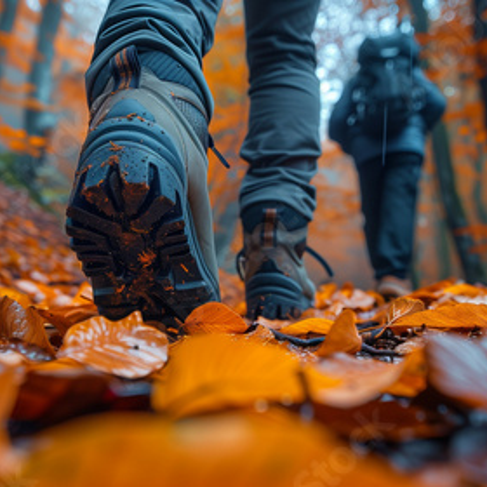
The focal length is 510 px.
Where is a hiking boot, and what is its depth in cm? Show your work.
Position in the image: (143, 197)
Opposite edges: (133, 47), (150, 319)
Apparent size = sqrt((150 - 133)^2 + (319 - 47)^2) = 273 px
Real size: about 25.9 cm
Depth = focal length * real size / apparent size = 510 * 25.9 / 273 = 48.4 cm
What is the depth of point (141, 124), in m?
0.48
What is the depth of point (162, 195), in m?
0.45
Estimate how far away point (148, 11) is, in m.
0.55
